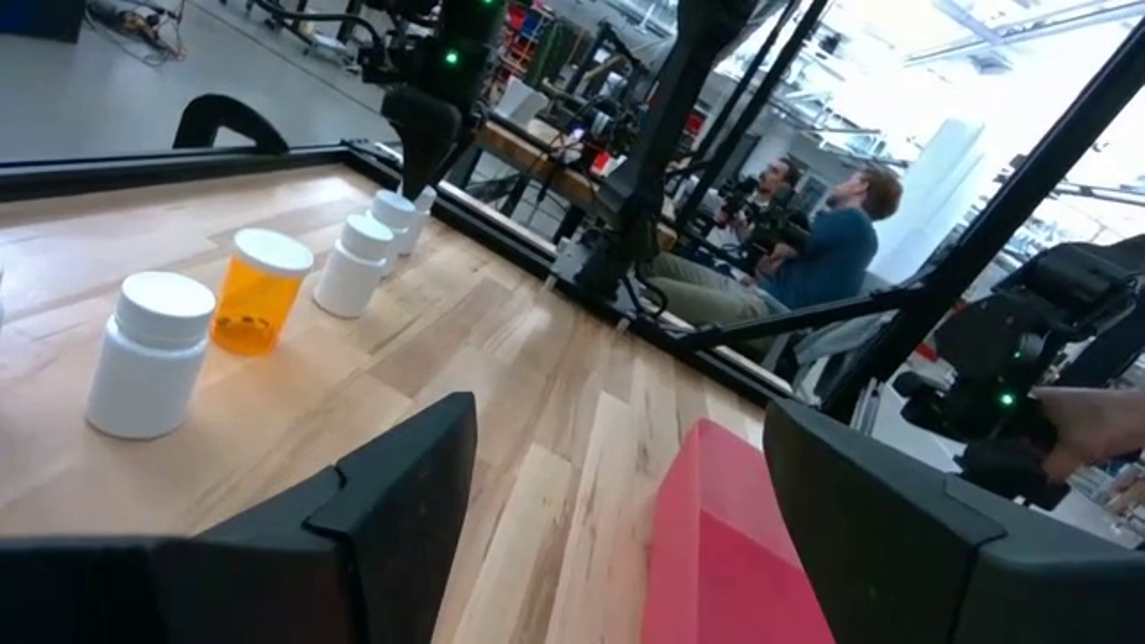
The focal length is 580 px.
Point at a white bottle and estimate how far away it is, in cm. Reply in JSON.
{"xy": [152, 351], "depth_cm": 24.8}
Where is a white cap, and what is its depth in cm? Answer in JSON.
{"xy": [272, 253], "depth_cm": 33.8}
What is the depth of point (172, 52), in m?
3.415
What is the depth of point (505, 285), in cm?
67.5
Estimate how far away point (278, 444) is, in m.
0.307
